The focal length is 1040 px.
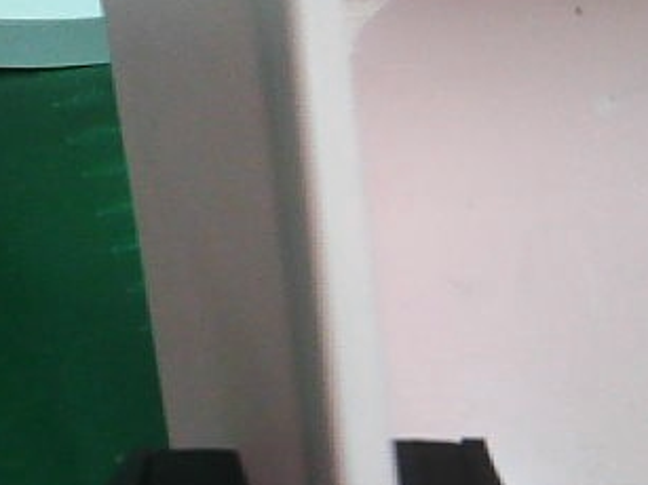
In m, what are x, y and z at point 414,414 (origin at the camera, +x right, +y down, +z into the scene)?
(0.018, 0.034, 0.204)

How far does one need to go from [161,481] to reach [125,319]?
11.61 inches

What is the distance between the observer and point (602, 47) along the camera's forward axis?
0.229 m

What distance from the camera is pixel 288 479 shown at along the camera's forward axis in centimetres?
9.6

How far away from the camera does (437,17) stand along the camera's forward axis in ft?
0.726

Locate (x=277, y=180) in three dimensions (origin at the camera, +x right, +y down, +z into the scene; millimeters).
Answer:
(-4, -6, 100)

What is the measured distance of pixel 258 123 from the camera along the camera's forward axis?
10.5cm

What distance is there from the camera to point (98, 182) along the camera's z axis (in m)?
0.421

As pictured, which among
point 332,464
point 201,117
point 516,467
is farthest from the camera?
point 516,467

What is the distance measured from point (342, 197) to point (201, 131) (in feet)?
0.153

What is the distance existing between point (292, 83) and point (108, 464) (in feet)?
1.032

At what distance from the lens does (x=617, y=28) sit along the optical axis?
231mm

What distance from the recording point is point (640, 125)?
227mm

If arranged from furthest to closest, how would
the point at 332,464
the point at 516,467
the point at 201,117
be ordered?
the point at 516,467 > the point at 201,117 > the point at 332,464

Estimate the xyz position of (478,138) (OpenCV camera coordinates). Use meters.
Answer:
(0.032, -0.022, 0.218)

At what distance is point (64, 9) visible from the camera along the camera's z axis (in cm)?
43.6

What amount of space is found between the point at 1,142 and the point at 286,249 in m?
0.355

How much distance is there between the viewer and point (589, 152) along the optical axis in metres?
0.222

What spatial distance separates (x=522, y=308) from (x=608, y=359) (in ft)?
0.068

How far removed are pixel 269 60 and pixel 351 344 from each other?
2.9 centimetres

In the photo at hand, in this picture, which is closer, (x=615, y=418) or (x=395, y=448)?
(x=395, y=448)

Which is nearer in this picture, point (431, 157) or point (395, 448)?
point (395, 448)

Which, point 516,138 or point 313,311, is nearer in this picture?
point 313,311
